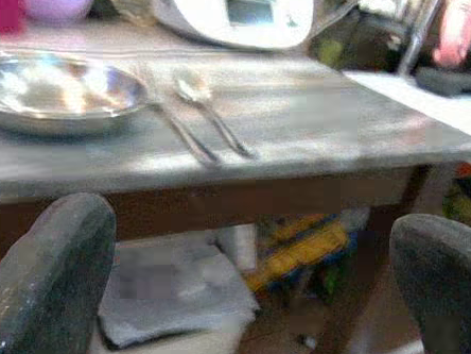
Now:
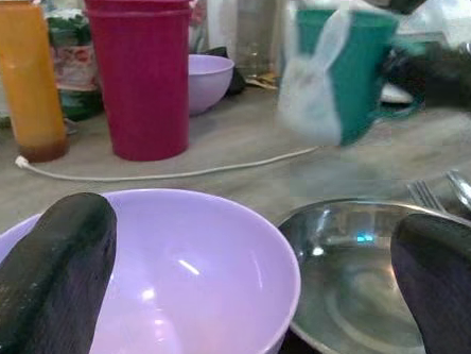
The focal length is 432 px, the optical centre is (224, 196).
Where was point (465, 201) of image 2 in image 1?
[184, 87]
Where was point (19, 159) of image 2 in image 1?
out of view
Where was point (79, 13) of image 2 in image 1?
out of view
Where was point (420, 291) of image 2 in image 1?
on the gripper
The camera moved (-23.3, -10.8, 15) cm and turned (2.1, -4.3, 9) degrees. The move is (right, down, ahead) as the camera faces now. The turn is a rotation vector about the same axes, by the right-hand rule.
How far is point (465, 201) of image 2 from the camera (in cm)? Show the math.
In image 1: (184, 87)
Lens distortion: small
With the camera's turn undone = (184, 87) rotated by (-2.1, 4.3, -9) degrees = (202, 109)
Disparity in x = 202 - 465 = -263 px
Pixels from centre = 202 - 224 = -22 px
Depth = (focal length * move right - pixels from centre * move ahead) / disparity = (432 * (-23.3) - (-22) * 15) / (-263) = (-10065.6 - (-330)) / (-263) = -9735.6 / (-263) = 37.0 cm
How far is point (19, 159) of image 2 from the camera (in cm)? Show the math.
In image 1: out of view, so can't triangulate
Estimated depth ~ 44.1 cm
